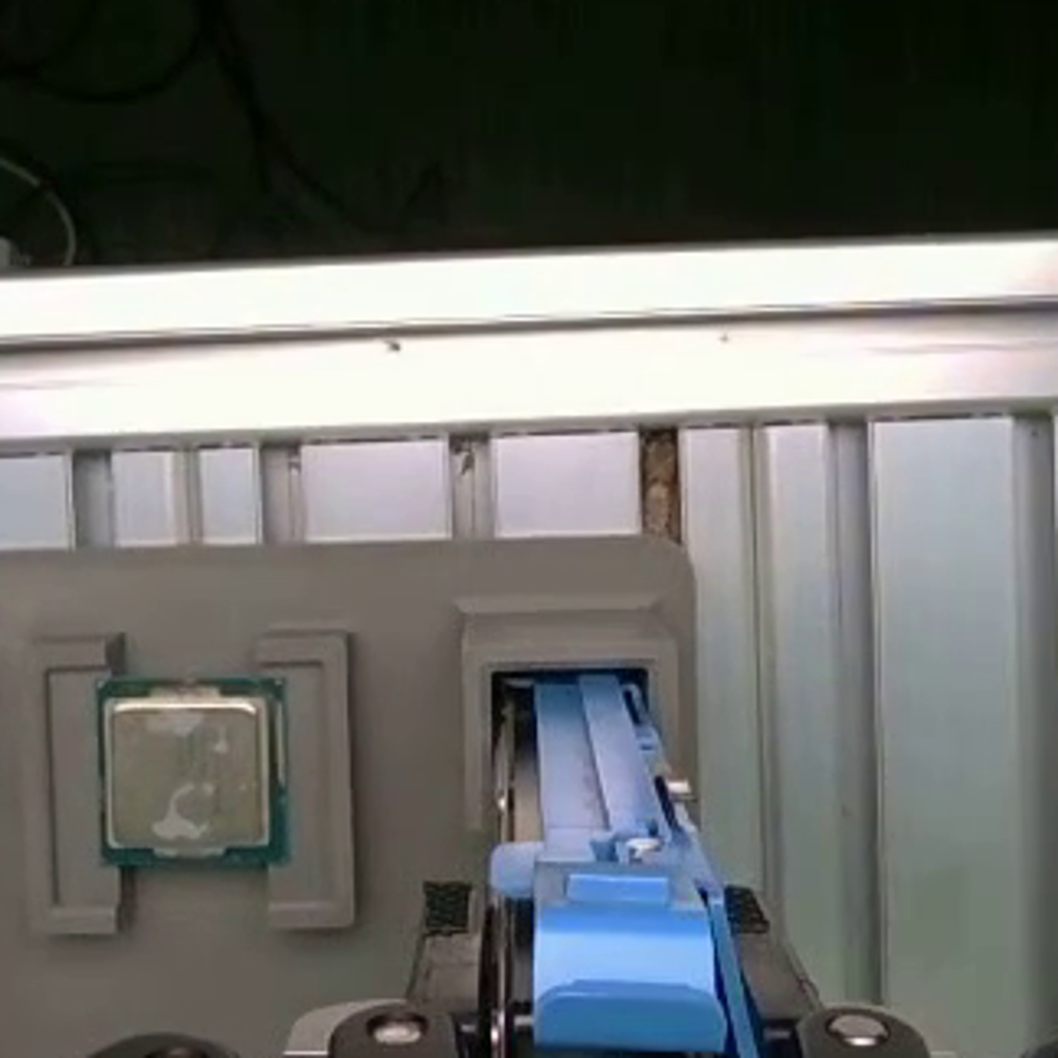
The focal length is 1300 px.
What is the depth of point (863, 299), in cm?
27.3
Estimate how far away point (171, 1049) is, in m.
0.102
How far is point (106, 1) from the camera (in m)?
1.088
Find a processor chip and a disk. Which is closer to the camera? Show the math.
Processor chip: pixel (194, 777), depth ≈ 25.4 cm
Disk: pixel (630, 967), depth ≈ 11.7 cm
Compare the depths: 11.7 < 25.4
Answer: disk
